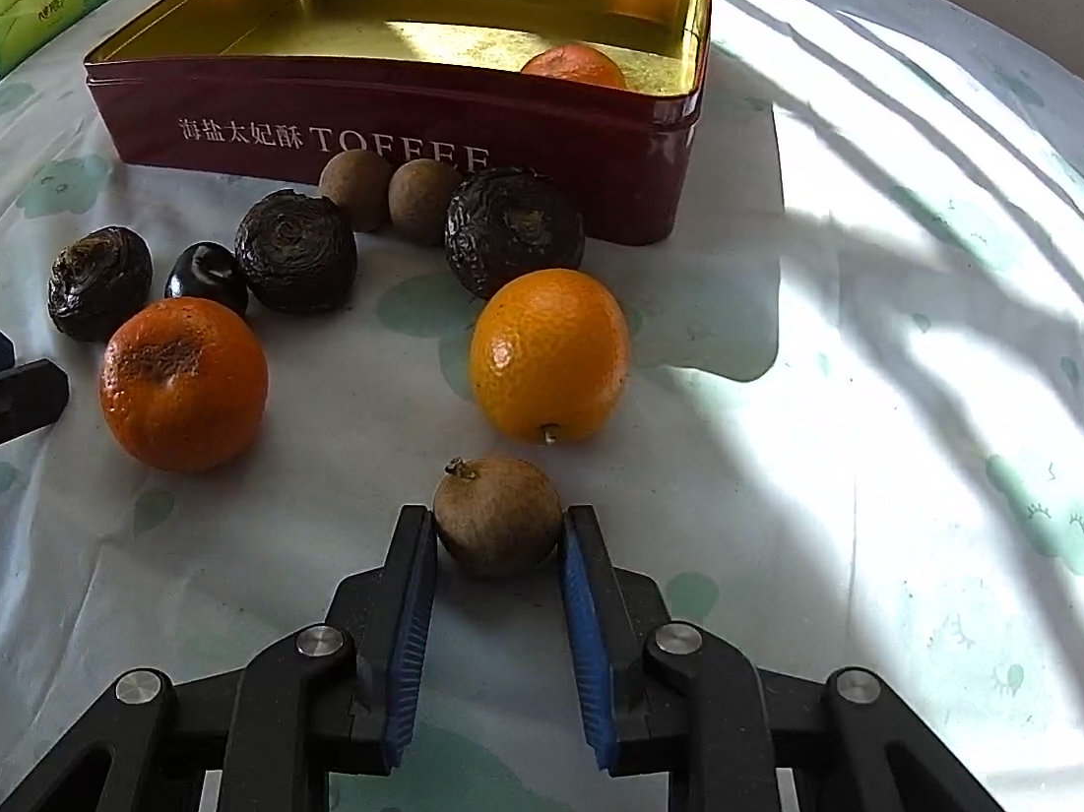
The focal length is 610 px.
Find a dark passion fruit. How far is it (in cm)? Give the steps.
Pixel: (511, 224)
Endpoints: (446, 247), (574, 205)
Size in the image = √((574 - 446)² + (247 - 205)²) = 135 px
Real size ≈ 3.5 cm
Distance = focal length × real size / size in the image = 610 × 3.5 / 135 = 15.8 cm
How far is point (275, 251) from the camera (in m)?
0.151
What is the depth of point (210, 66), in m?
0.163
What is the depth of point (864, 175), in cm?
20.1
